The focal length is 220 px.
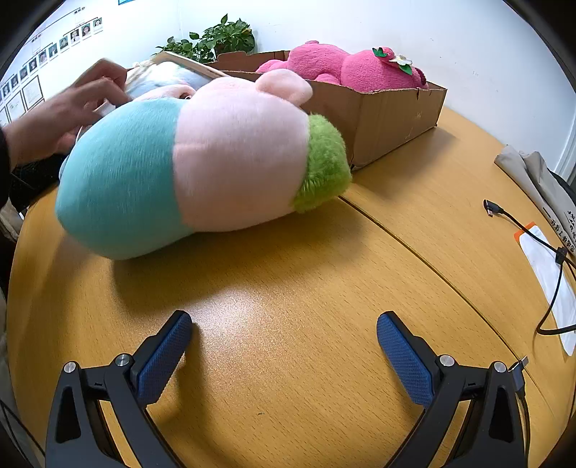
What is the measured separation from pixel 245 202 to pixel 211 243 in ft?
0.170

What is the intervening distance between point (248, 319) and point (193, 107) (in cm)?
11.5

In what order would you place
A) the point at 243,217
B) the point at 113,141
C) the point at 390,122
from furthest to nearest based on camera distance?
the point at 390,122
the point at 243,217
the point at 113,141

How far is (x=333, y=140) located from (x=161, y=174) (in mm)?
91

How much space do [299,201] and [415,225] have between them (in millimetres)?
105

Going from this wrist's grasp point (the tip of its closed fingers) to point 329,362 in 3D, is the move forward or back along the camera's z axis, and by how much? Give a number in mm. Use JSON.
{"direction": "back", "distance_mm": 28}

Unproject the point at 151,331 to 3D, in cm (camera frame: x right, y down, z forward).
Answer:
(-8.0, 5.0, 10.8)

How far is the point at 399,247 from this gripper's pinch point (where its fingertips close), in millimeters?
91

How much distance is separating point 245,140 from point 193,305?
95mm

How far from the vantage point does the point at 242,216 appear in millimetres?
121

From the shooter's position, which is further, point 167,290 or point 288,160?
point 167,290

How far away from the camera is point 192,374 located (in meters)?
0.095

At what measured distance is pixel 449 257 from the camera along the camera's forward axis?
0.456 ft

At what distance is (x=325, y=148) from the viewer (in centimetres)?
10.8

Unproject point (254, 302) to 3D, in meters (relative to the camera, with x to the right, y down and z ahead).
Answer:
(-0.018, 0.031, 0.122)

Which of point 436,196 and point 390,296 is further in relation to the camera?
point 436,196

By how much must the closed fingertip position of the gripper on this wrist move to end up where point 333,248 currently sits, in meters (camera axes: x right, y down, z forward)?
(0.031, -0.036, 0.016)

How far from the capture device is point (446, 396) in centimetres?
4.5

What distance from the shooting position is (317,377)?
0.097m

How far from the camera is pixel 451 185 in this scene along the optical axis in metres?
0.198

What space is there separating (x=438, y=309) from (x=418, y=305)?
0.053 ft

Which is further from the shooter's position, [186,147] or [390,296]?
[390,296]

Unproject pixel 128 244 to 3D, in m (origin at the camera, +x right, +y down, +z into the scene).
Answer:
(-0.087, -0.002, 0.100)

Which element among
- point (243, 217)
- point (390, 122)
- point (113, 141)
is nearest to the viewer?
point (113, 141)

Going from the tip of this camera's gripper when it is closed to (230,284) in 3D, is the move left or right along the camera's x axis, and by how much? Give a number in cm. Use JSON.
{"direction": "left", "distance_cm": 3.4}

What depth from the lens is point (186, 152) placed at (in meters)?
0.086

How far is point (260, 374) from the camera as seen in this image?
3.85 inches
